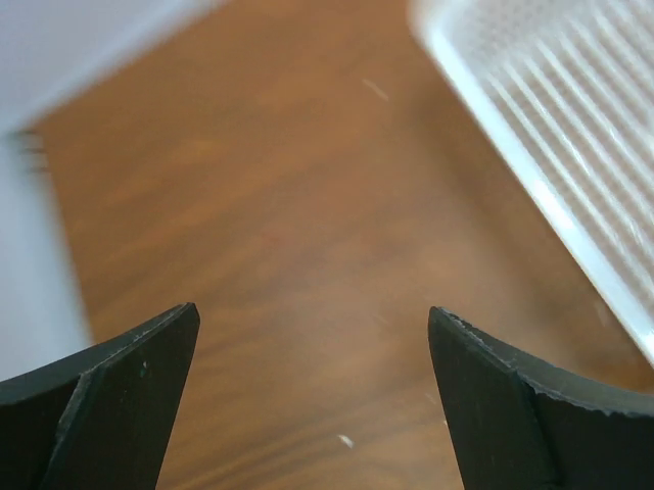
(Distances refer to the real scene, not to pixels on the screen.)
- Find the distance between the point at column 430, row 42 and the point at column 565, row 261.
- 206 mm
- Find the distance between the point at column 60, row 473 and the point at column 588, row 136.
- 399 mm
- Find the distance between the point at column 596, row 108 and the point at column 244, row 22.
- 369 mm
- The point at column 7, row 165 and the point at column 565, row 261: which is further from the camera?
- the point at column 7, row 165
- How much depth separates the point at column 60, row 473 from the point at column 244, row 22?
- 372 mm
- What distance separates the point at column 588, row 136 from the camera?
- 336 mm
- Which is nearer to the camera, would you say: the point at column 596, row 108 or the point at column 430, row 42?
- the point at column 430, row 42
